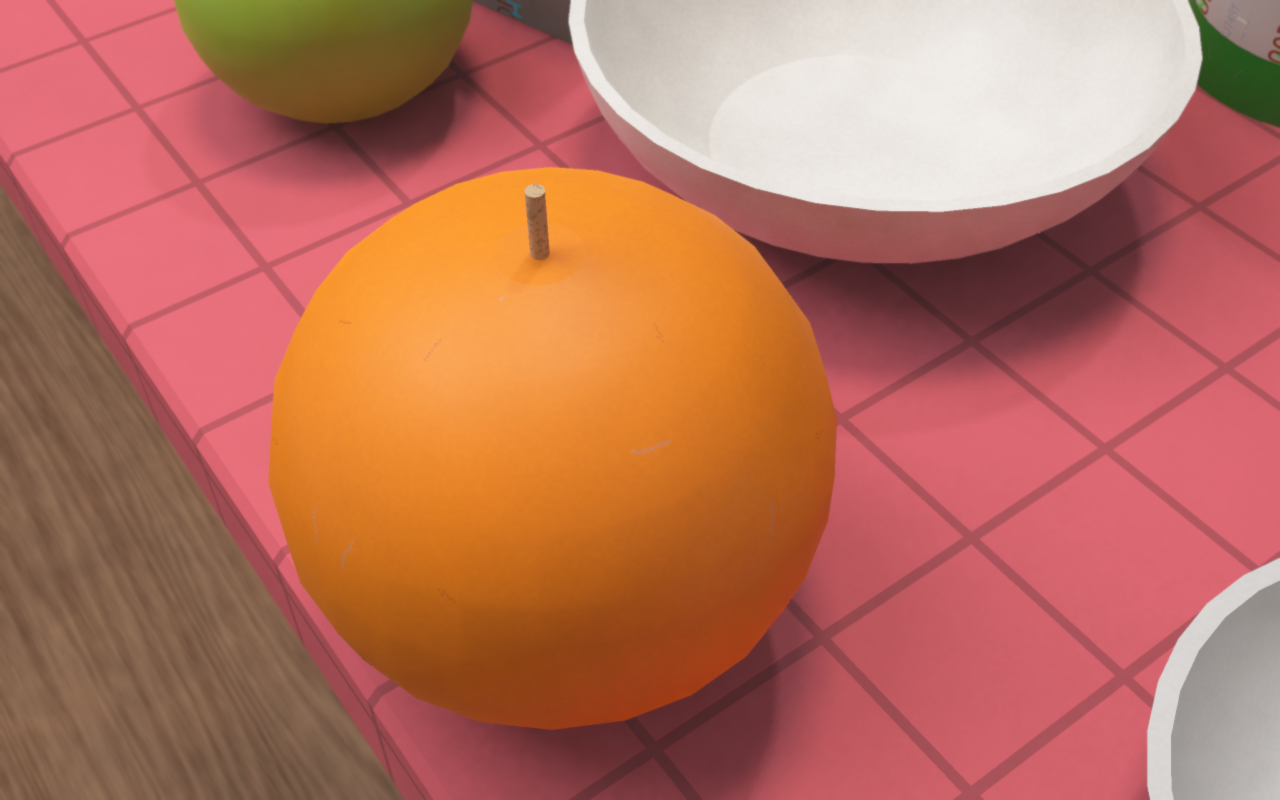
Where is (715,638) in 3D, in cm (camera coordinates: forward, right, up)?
(18.1, 1.0, -3.1)

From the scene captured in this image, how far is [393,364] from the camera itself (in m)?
0.172

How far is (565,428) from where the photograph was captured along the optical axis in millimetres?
166

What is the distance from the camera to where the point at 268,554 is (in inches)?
9.50

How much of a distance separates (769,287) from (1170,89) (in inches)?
4.87

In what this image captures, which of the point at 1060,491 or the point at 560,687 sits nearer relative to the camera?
the point at 560,687

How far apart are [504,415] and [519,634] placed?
27mm

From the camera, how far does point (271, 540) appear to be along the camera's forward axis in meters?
0.241

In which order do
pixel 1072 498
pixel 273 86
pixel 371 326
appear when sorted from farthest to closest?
pixel 273 86
pixel 1072 498
pixel 371 326

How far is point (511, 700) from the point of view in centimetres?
18.1

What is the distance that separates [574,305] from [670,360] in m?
0.014

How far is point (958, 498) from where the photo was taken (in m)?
0.245

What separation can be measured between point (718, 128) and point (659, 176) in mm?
49

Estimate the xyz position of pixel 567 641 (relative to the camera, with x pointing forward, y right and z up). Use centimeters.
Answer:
(17.2, -0.9, -3.0)

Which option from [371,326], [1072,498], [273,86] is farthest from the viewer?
[273,86]

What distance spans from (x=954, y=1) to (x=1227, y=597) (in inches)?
6.84

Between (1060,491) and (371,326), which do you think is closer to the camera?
(371,326)

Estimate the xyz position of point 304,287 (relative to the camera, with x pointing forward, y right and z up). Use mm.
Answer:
(282, -68, 23)

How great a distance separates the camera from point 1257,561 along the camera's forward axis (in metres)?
0.235

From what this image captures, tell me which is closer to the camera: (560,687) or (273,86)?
(560,687)

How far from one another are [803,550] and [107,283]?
0.167 meters

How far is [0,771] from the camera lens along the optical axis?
3.895 ft

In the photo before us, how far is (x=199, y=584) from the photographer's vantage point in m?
1.314
